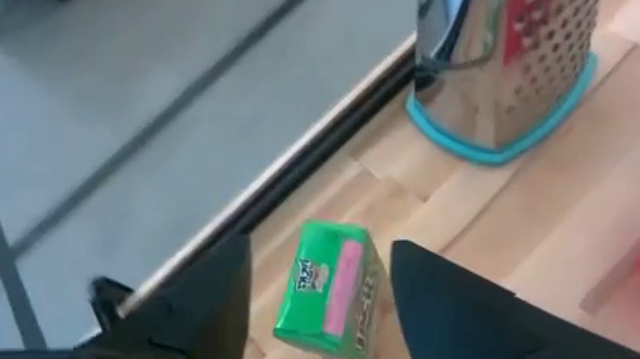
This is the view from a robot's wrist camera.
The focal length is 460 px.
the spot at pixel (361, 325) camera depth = 0.294 metres
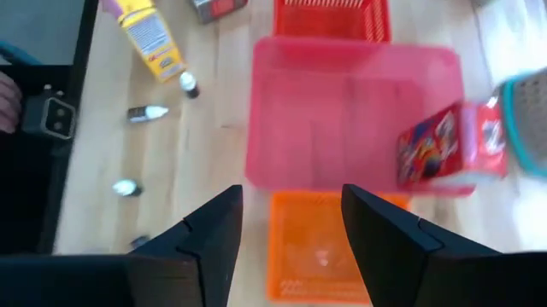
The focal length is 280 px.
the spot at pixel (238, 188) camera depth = 0.103 metres
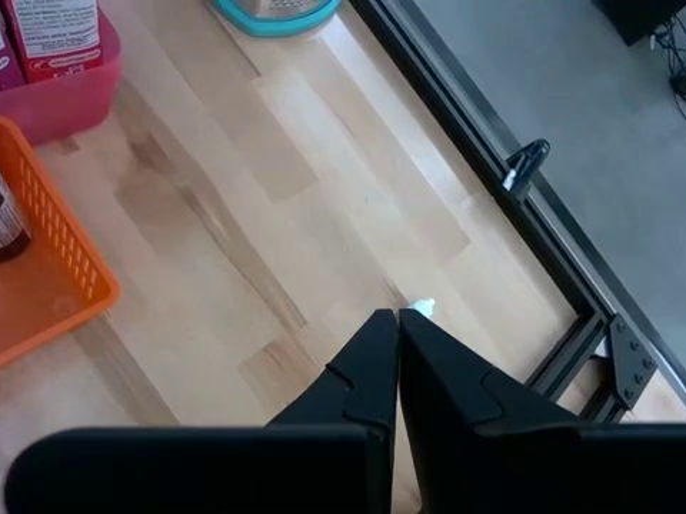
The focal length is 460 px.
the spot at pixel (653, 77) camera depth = 2.268 metres
